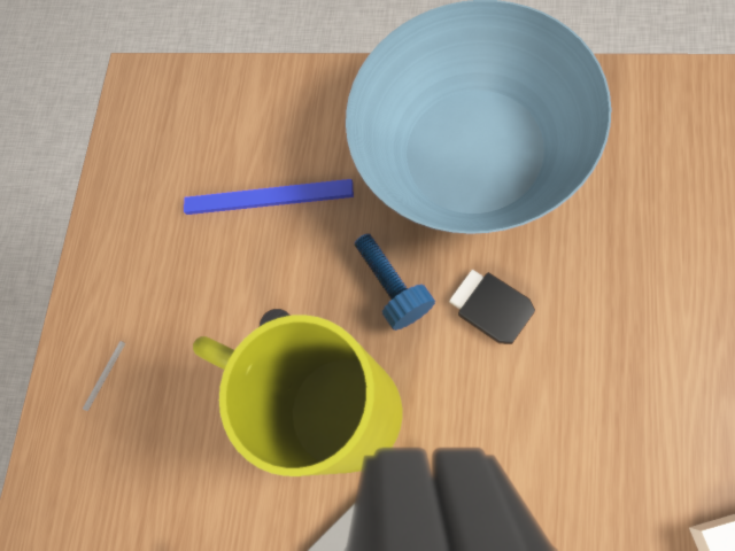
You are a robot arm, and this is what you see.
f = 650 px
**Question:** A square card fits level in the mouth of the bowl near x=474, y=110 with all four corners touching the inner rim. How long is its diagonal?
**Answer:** roughly 14 cm

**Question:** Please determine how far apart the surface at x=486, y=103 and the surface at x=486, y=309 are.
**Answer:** roughly 13 cm

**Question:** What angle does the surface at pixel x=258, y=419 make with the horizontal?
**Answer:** roughly 90°

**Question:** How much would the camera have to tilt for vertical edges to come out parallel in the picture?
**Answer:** roughly 71°

